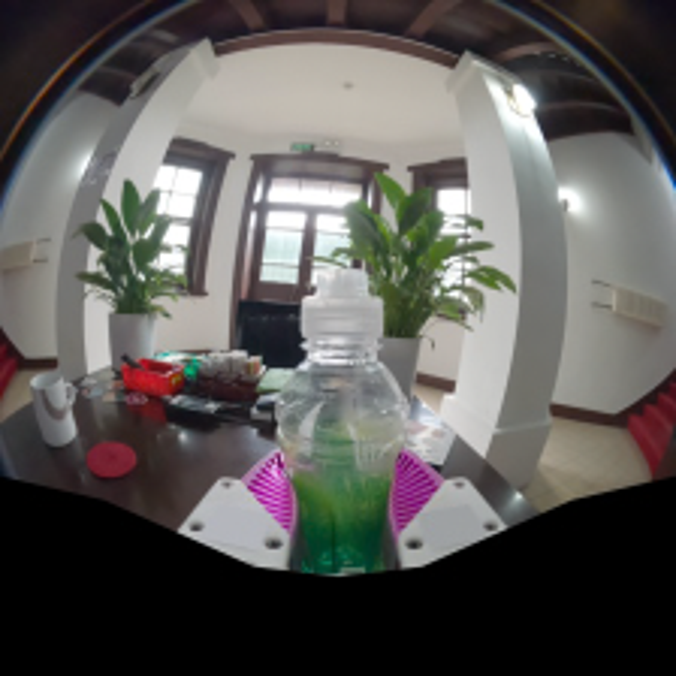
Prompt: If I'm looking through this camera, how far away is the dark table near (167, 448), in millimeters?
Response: 295 millimeters

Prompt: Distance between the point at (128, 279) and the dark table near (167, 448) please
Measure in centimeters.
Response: 48.1 centimeters

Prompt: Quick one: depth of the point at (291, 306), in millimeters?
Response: 1174 millimeters

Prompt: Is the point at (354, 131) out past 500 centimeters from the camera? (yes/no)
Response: no

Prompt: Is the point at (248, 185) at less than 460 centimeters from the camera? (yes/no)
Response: yes

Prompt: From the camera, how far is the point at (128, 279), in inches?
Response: 19.8 inches

